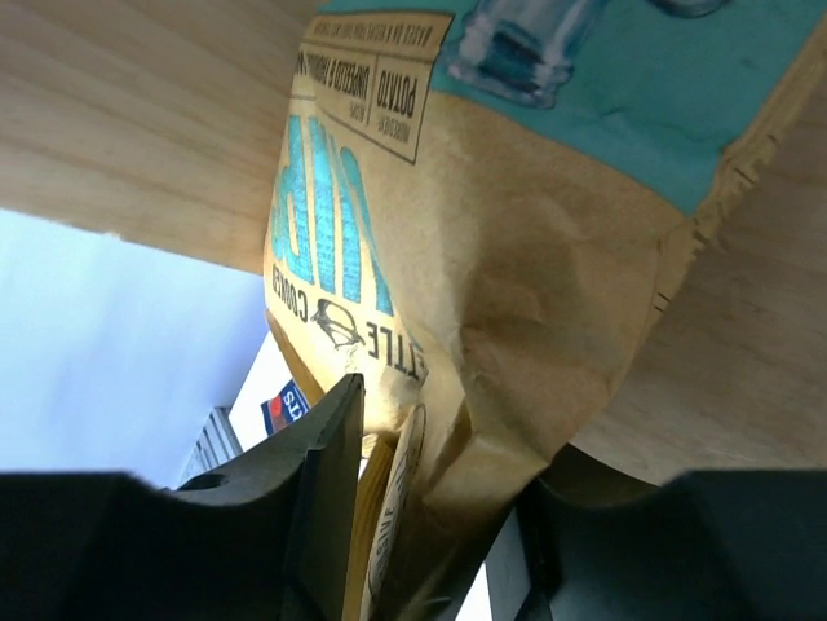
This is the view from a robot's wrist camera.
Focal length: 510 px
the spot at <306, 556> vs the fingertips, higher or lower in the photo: lower
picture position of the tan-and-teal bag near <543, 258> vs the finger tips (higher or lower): higher
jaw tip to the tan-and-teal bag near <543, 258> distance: 7.4 cm
